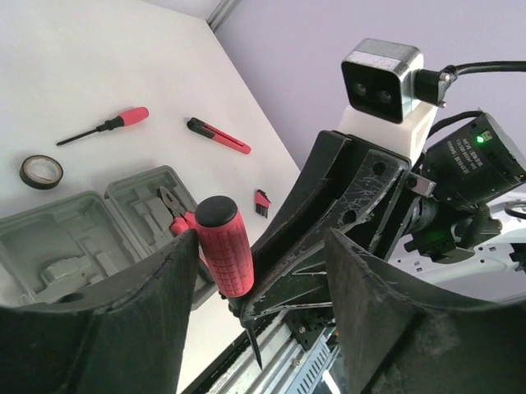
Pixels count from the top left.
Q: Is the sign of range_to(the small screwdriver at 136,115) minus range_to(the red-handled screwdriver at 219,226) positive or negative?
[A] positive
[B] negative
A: A
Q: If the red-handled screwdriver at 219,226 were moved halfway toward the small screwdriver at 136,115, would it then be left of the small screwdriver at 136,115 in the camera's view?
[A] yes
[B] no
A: B
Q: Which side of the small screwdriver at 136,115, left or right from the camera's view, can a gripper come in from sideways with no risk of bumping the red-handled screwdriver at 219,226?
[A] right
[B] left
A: B
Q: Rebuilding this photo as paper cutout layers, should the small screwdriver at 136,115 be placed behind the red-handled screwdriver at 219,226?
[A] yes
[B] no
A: A
